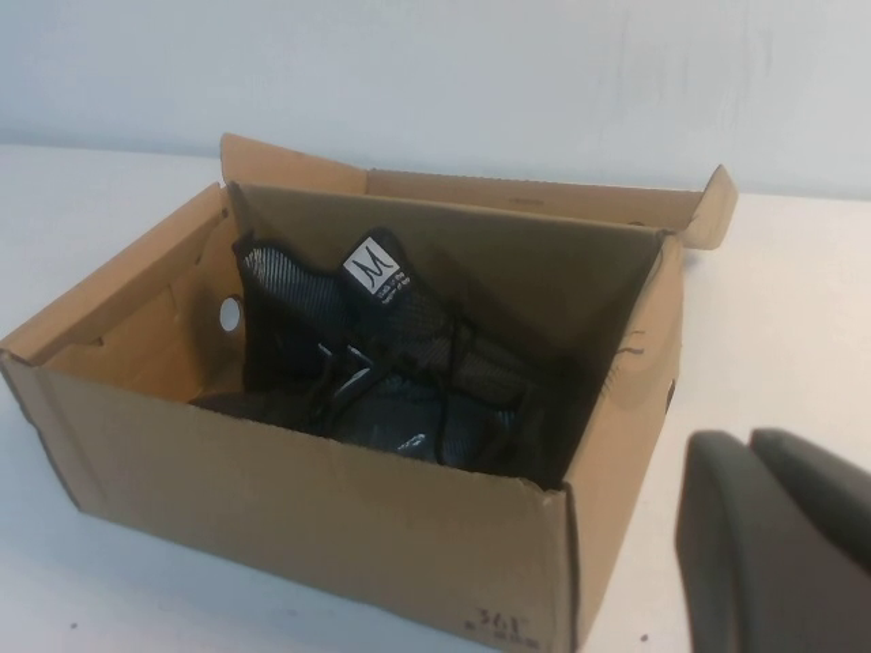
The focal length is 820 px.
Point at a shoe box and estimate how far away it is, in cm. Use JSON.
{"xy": [497, 561], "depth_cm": 35.1}
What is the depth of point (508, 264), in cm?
52.0
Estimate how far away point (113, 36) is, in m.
0.888
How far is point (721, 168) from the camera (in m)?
0.510
